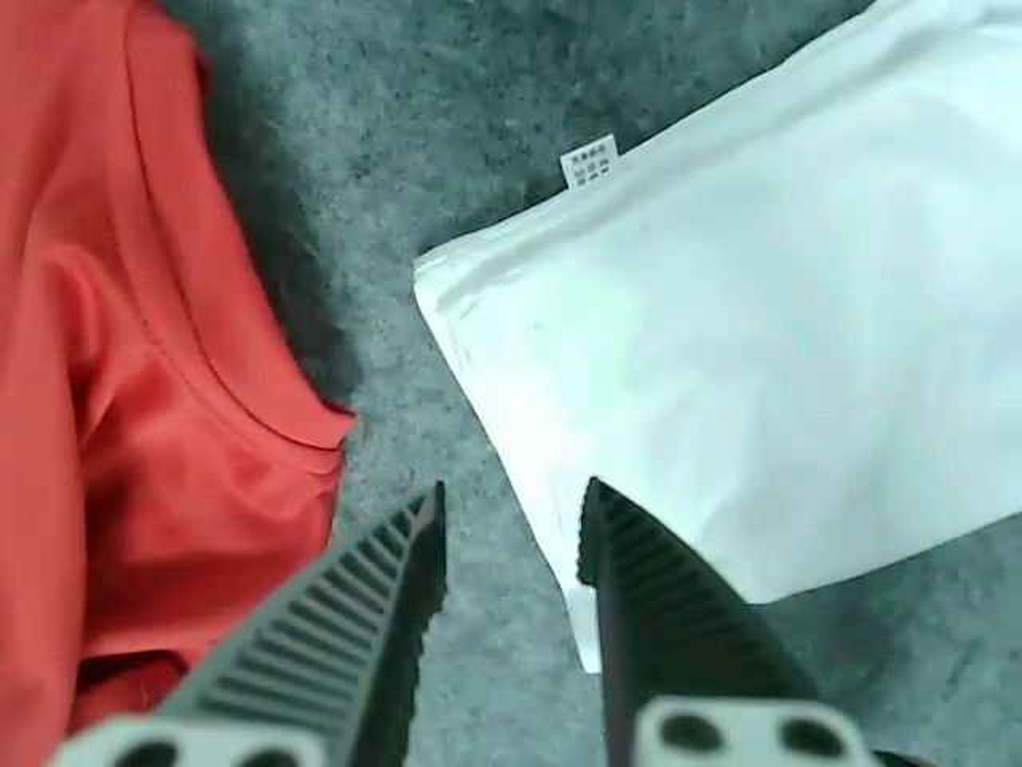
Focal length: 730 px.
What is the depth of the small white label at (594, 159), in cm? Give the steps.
Real size ≈ 1.3 cm
Edges: (564, 174), (616, 150)
Apparent size = √((616 - 564)² + (174 - 150)²) = 57 px
Distance from the camera = focal length × real size / apparent size = 730 × 1.3 / 57 = 16.6 cm
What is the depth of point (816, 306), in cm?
18.5
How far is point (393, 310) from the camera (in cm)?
18.3
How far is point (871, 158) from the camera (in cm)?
16.8
